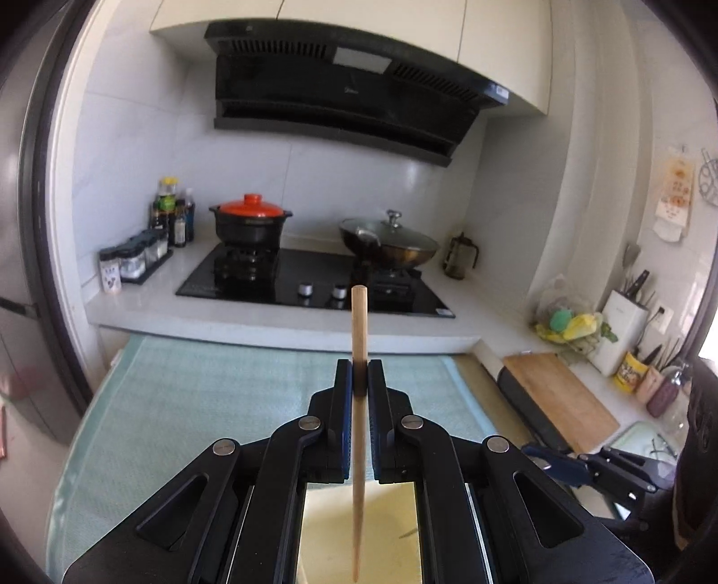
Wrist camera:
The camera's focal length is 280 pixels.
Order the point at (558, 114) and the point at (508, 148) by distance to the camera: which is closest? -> the point at (558, 114)
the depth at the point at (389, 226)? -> 815 mm
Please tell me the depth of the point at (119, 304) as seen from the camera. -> 474 mm
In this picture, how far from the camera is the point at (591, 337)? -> 626 mm
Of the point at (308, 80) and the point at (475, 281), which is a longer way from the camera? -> the point at (475, 281)
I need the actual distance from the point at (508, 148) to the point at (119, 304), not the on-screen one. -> 1346 mm
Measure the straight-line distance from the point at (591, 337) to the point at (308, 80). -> 1176 mm
